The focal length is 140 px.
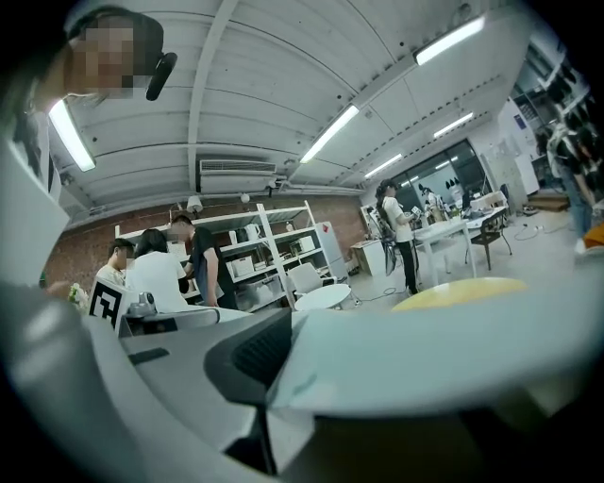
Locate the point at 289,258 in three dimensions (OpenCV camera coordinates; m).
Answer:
(-0.211, 0.318, 2.343)

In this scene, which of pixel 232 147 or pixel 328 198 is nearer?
pixel 232 147

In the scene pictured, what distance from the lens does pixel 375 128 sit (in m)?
2.328

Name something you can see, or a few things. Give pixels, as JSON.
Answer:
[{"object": "cloth", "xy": [425, 349]}]

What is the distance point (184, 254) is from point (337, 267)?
2600 mm

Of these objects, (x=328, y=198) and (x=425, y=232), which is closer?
(x=425, y=232)

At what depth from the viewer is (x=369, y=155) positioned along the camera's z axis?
3328mm

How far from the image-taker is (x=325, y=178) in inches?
161.16

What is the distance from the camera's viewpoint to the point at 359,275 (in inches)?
138.15

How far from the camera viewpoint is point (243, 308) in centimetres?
162.2

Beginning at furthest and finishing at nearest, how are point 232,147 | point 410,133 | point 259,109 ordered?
point 410,133 → point 232,147 → point 259,109

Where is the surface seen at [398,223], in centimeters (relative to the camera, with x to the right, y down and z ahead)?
(110.8, -18.2, 143.7)

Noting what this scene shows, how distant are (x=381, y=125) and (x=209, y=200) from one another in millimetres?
3760

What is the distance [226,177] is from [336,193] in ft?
11.271

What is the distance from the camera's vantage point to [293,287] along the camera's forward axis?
2.085 metres

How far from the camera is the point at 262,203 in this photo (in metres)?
2.988

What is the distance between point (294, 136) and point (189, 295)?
2799mm

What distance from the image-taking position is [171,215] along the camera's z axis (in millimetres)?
1443
